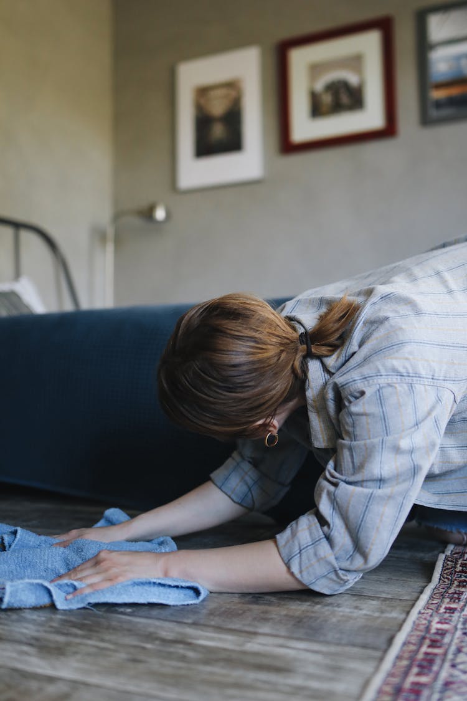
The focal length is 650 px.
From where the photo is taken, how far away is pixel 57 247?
346cm

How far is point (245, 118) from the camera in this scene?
11.8 ft

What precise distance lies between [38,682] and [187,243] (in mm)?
3233

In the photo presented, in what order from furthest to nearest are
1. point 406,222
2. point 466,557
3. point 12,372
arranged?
point 406,222 > point 12,372 > point 466,557

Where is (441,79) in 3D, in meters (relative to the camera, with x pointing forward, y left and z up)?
(3.18, -1.01, 1.32)

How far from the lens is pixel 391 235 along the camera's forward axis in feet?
10.7

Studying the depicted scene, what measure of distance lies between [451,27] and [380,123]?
54 centimetres

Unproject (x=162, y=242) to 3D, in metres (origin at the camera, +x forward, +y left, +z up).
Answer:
(3.82, 0.41, 0.63)

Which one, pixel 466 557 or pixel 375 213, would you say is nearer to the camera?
pixel 466 557

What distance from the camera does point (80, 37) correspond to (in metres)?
3.71

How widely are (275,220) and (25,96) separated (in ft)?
4.61

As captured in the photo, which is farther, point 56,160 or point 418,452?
point 56,160

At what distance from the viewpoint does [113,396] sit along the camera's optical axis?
1.52 meters

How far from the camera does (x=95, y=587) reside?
840 mm

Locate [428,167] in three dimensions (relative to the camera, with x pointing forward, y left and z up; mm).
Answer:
(3186, -947, 888)

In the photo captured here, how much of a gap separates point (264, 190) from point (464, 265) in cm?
260

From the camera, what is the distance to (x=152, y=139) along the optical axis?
3.87 m

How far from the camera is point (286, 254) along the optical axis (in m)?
3.48

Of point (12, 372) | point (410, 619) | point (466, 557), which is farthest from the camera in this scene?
point (12, 372)

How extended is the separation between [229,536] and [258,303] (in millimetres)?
553

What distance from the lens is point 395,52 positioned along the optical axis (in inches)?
129

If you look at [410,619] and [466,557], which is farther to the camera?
[466,557]

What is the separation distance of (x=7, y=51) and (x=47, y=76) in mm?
305
